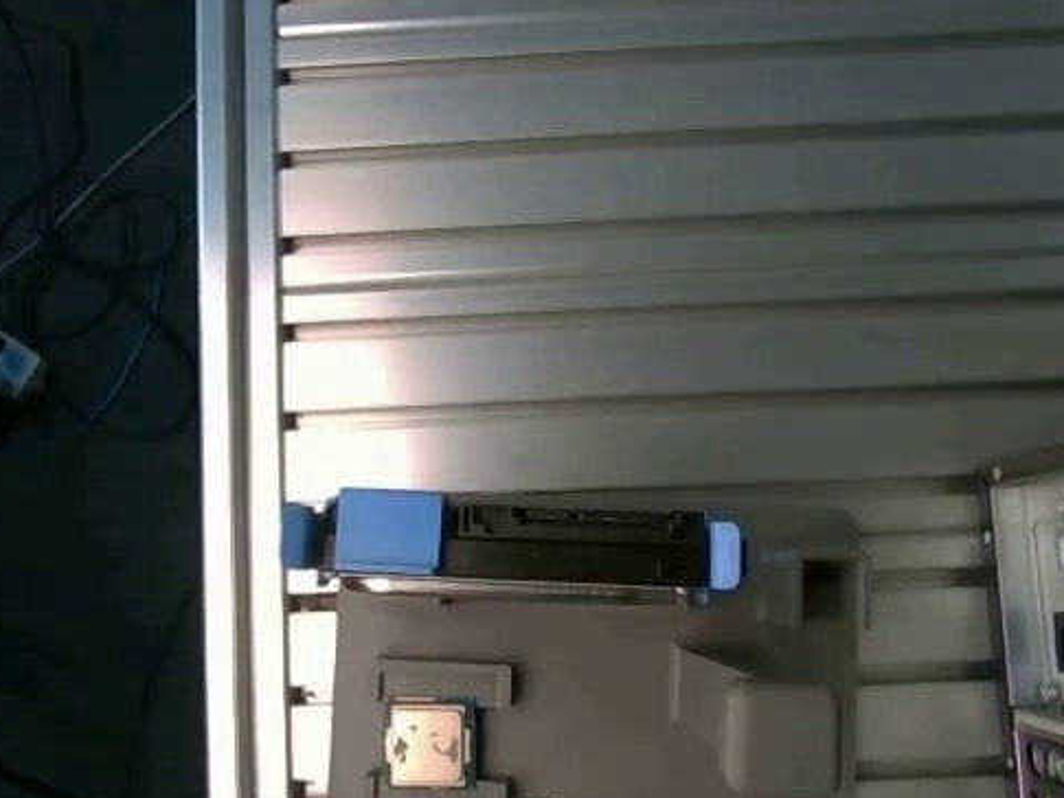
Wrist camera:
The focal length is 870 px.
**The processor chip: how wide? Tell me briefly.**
Probably around 3.3 centimetres.

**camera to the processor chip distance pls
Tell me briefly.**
34.9 centimetres or so.

